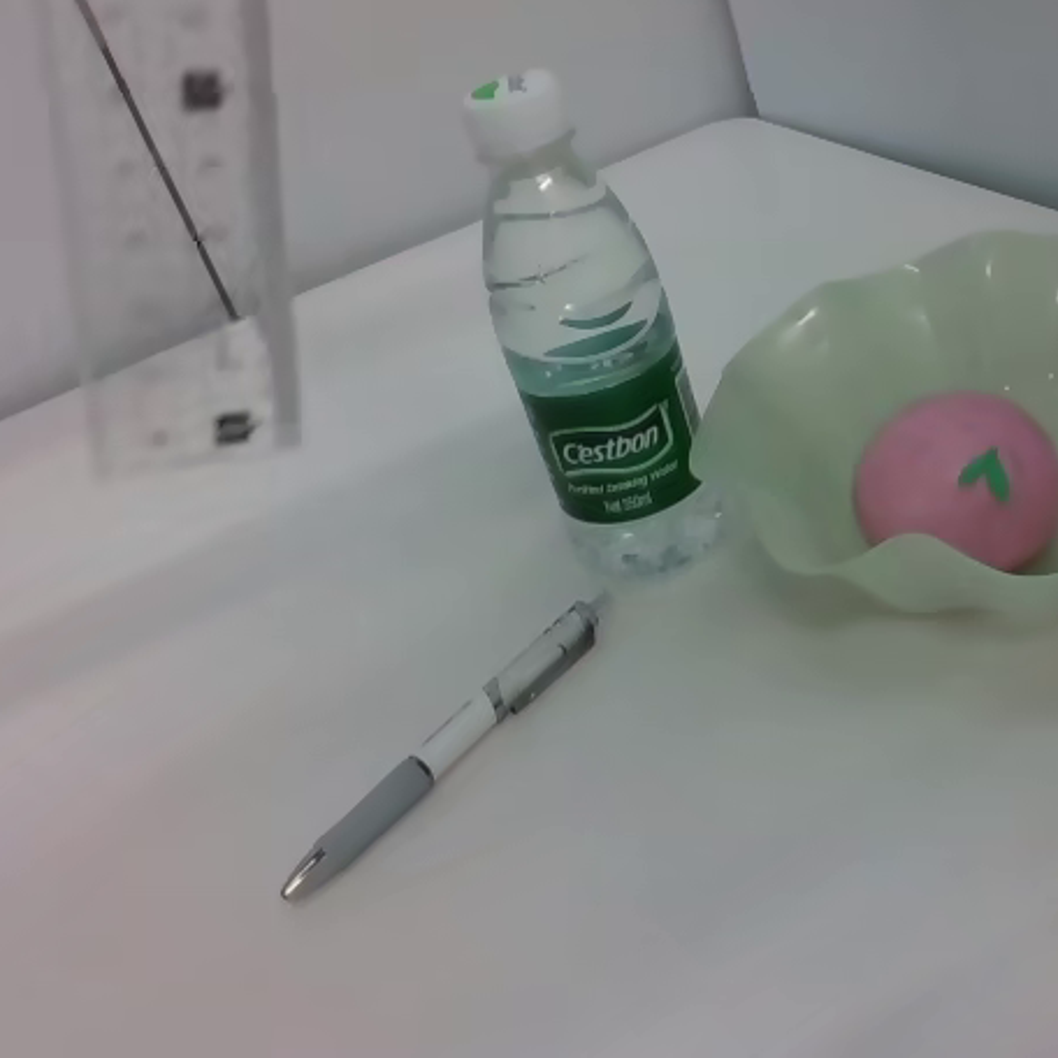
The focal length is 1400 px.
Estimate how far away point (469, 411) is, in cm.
66.7
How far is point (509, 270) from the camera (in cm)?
46.1
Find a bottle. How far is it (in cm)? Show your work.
Location: (581, 309)
Edges: (496, 82), (673, 568)
Size in the image = sqrt((673 - 496)**2 + (568 - 82)**2) = 517 px
Actual size ~ 17.7 cm
Depth = focal length * actual size / size in the image = 1400 * 17.7 / 517 = 47.9 cm
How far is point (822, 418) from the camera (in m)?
0.526
